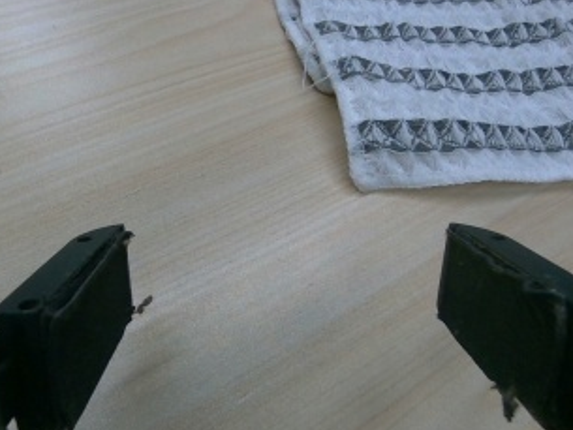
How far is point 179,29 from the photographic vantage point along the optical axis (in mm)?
184

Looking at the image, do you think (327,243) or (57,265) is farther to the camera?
(327,243)

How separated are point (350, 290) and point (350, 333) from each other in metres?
0.014

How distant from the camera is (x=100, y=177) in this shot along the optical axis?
0.138 meters

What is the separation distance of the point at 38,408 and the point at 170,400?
0.051 meters

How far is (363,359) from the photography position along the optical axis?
12.2 cm

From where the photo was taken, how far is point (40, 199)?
13.0cm

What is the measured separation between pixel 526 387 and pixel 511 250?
0.025m

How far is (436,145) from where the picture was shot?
157 millimetres

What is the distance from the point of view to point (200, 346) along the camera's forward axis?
11.5cm

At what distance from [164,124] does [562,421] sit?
14.3 cm

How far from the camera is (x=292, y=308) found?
0.126 metres

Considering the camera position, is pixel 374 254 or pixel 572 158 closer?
pixel 374 254

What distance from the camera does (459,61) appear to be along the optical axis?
0.199 metres

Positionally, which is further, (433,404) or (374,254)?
(374,254)

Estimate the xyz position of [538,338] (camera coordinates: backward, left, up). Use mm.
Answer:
(-69, -41, -20)

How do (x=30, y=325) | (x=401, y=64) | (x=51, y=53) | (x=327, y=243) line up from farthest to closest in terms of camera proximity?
(x=401, y=64), (x=51, y=53), (x=327, y=243), (x=30, y=325)

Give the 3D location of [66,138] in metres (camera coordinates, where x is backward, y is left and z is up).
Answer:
(-0.144, 0.081, 0.028)

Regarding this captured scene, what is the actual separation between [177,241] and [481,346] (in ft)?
0.294

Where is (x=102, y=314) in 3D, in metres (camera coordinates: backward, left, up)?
(-0.076, 0.036, -0.019)

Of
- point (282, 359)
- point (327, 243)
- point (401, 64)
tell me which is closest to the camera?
point (282, 359)

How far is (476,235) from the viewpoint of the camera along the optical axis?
8.8 cm

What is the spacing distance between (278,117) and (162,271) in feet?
0.260
